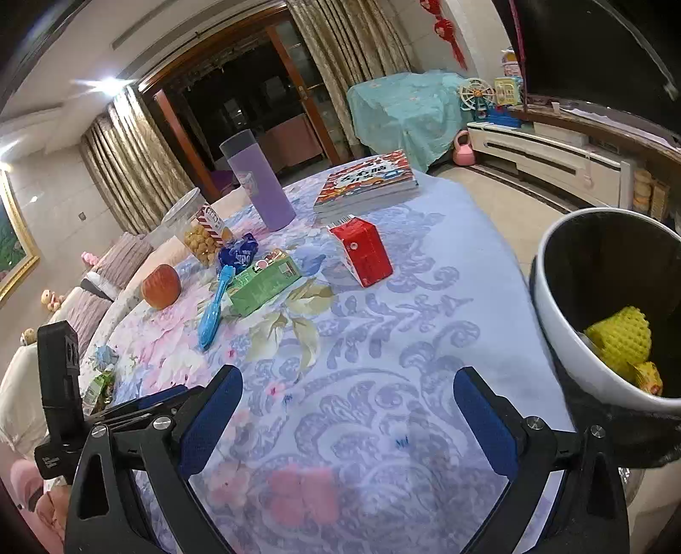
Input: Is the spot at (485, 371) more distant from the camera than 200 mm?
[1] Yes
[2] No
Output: 2
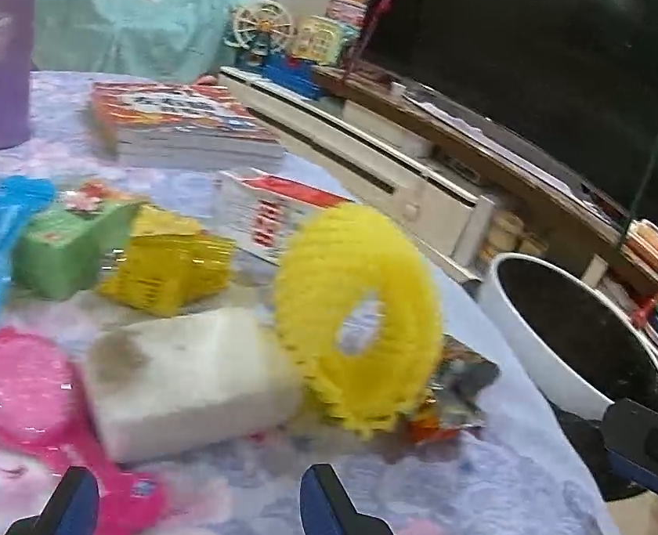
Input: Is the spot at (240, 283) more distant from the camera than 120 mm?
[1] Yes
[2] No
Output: 1
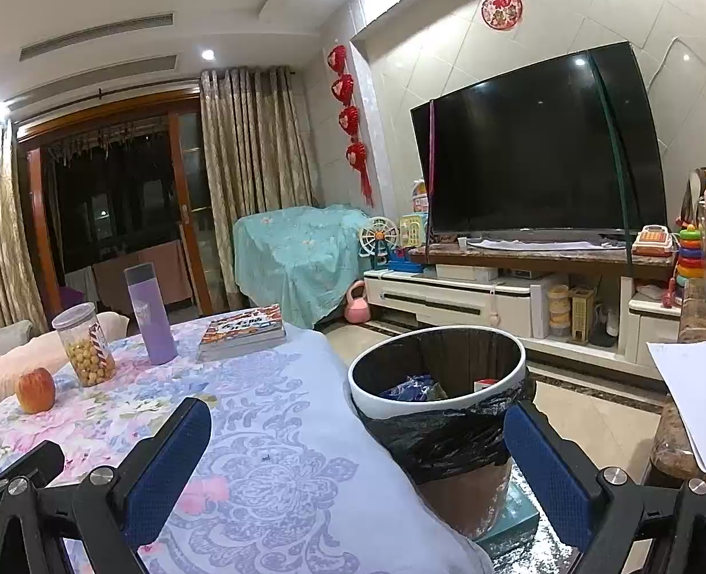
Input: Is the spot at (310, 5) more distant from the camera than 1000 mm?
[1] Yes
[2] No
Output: 1
